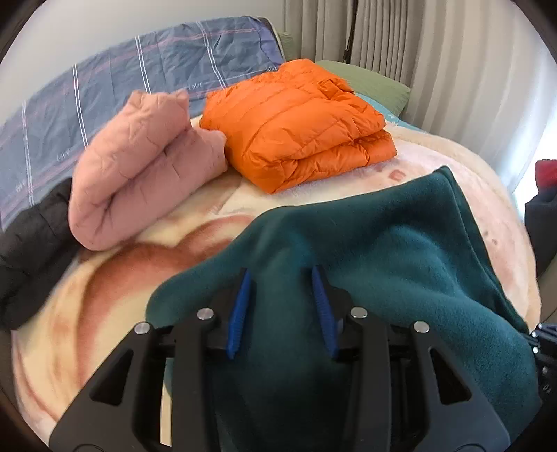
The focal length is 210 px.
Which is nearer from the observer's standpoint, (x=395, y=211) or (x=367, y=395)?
(x=367, y=395)

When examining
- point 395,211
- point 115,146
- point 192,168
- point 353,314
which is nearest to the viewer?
point 353,314

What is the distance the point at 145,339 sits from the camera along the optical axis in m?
0.06

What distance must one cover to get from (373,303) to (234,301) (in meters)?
0.07

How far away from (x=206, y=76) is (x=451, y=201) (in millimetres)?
947

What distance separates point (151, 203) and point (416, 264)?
0.841ft

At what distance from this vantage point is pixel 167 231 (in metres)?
0.20

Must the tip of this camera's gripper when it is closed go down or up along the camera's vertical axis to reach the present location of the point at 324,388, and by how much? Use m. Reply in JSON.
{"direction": "down", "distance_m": 0.041}

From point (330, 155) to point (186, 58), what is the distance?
0.88m

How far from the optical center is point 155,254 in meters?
0.18

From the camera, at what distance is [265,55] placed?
0.80m

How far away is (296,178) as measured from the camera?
0.737ft

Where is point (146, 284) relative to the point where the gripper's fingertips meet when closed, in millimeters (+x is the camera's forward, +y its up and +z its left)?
(32, -20, 120)

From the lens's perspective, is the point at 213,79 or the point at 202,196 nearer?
the point at 202,196

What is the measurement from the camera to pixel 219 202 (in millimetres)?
225

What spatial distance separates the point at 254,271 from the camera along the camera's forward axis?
120mm

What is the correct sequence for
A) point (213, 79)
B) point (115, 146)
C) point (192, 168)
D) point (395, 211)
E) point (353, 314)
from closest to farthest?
point (353, 314) → point (395, 211) → point (115, 146) → point (192, 168) → point (213, 79)

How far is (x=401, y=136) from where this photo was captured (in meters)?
0.43

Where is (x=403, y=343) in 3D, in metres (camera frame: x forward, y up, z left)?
(0.063, -0.045, -0.046)

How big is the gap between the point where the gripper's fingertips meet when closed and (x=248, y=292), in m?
0.03

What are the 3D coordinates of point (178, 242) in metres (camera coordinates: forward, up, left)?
(0.192, -0.017, 0.098)

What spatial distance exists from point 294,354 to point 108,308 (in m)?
0.18

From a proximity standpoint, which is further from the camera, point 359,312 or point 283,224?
point 283,224

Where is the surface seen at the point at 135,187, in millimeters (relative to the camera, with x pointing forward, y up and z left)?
(205, 42, 166)

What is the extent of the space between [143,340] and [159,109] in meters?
0.23

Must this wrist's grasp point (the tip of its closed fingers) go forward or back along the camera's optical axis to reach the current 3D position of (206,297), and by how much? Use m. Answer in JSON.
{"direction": "back", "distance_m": 0.022}

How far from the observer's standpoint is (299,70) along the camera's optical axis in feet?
0.92
